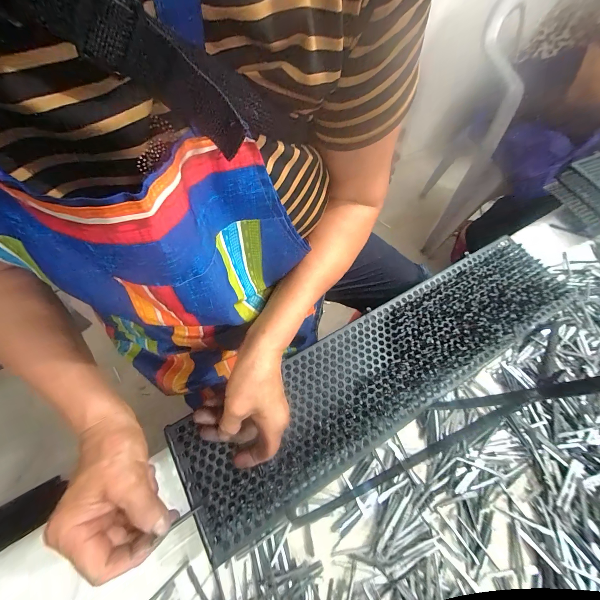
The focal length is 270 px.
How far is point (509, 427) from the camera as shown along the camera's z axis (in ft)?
1.286

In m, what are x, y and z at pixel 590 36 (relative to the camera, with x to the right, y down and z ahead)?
(0.713, -0.647, 0.660)

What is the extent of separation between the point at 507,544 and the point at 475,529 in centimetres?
4.2

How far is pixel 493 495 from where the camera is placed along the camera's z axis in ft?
1.173

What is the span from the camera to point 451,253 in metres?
1.248

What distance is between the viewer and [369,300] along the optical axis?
595 millimetres

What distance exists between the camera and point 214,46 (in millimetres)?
135

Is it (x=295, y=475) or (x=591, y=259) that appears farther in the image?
(x=591, y=259)

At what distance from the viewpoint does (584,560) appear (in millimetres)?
325

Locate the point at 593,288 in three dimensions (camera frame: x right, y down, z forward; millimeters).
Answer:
(546, -21, 501)

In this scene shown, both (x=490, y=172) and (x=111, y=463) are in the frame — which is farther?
(x=490, y=172)

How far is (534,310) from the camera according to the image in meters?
0.393

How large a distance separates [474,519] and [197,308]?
430mm

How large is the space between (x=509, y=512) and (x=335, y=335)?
0.321 m

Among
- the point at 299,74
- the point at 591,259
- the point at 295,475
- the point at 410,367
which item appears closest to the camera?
the point at 299,74

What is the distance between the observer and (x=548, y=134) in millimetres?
764

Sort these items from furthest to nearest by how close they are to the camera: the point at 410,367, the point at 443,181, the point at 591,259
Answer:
the point at 443,181 → the point at 591,259 → the point at 410,367

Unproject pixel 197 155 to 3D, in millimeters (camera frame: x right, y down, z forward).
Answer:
(-61, -86, 161)

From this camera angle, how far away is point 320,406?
33.6cm

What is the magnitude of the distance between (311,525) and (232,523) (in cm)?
11.6

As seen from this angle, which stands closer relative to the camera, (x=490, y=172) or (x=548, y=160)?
(x=548, y=160)

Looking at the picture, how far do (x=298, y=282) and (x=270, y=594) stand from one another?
0.353 metres

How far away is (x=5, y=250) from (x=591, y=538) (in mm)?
666
